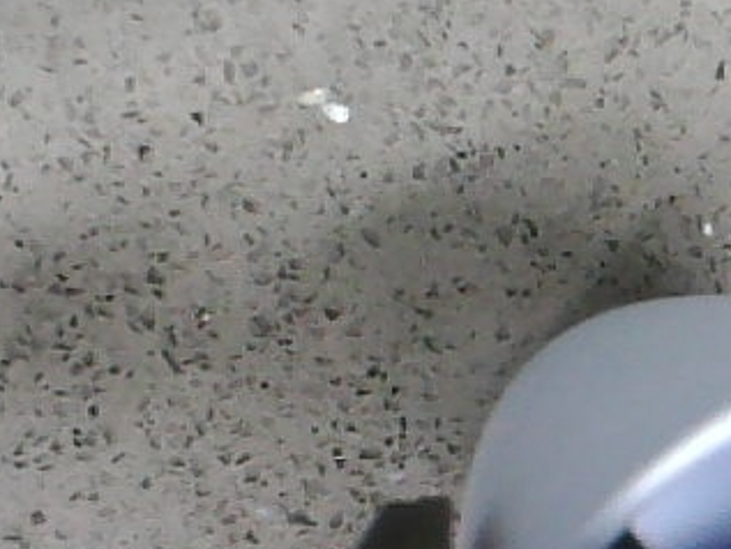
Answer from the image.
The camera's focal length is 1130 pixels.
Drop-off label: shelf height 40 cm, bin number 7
<question>hey which is further back, the spot at pixel (729, 474) or the spot at pixel (543, 400)
Use a full sentence.</question>
<answer>As for the spot at pixel (729, 474) and the spot at pixel (543, 400), the farther away is the spot at pixel (729, 474).</answer>
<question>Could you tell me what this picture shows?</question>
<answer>It shows a speckled grey surface with dark flecks and a few bright bits, with a smooth, rounded, shiny grey-blue object and a small dark shape at the bottom edge.</answer>
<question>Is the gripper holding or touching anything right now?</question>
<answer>I can't tell, because no gripper fingers can be clearly made out in this view.</answer>
<question>Out of the spot at pixel (616, 478) and the spot at pixel (660, 351), which is closer in? Use a full sentence.</question>
<answer>The nearer to the camera, of the spot at pixel (616, 478) and the spot at pixel (660, 351), is the spot at pixel (616, 478).</answer>
<question>Is the spot at pixel (420, 476) farther from the camera than the point near (609, 430)?</question>
<answer>Yes.</answer>
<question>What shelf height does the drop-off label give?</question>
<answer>The label gives a shelf height of 40 cm.</answer>
<question>I want to know how far the spot at pixel (337, 134) is from the camera. Use a full sentence.</question>
<answer>The camera is separated from the spot at pixel (337, 134) by 19.7 cm.</answer>
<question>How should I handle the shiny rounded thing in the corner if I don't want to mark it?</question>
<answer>Use a gentle, soft grip so its smooth surface doesn't get scratched.</answer>
